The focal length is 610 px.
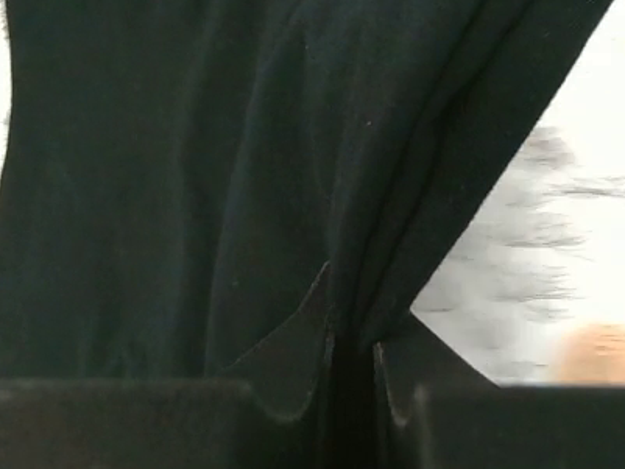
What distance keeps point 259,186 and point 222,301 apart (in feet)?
0.134

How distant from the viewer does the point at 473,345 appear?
9.14 inches

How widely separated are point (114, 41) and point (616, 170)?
0.203m

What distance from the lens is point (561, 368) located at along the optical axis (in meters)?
0.224

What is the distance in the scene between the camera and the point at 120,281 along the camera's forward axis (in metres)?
0.252

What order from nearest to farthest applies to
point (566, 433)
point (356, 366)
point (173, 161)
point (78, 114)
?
point (566, 433) → point (356, 366) → point (173, 161) → point (78, 114)

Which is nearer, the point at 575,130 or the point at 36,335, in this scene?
the point at 575,130

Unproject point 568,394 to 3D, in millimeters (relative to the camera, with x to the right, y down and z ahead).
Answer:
(14, 9, 33)

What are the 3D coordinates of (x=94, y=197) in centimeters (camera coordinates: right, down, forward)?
(-8.9, -1.6, 25.7)

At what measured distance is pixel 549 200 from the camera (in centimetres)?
22.1

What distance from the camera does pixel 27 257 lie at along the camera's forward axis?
27.0 centimetres

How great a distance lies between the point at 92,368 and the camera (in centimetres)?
25.7

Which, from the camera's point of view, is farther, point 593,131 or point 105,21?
point 105,21

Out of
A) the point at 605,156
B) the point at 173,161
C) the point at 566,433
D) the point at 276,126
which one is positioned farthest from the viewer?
the point at 173,161

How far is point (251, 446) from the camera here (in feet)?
0.135

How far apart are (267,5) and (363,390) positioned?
164mm

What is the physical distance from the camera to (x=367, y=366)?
94 millimetres

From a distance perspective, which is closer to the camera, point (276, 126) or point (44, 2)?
point (276, 126)

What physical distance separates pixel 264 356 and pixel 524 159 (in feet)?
0.536

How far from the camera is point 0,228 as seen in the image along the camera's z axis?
0.275m

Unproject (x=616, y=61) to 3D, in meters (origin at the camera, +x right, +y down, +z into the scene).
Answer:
(0.110, -0.063, 0.210)

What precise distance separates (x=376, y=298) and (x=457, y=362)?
2.4 centimetres

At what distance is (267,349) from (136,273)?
166 millimetres
